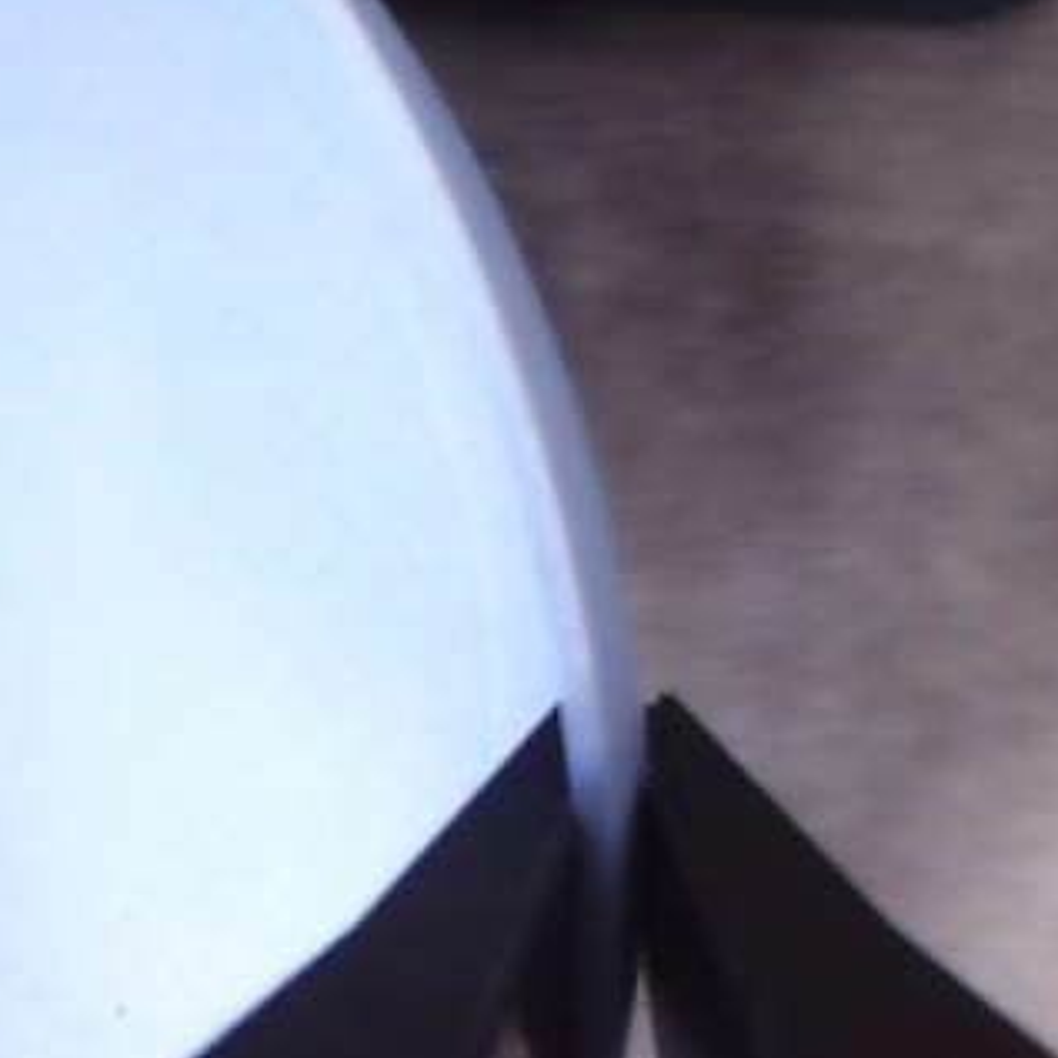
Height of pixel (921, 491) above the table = 0.0 inches
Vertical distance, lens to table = 6.9 inches
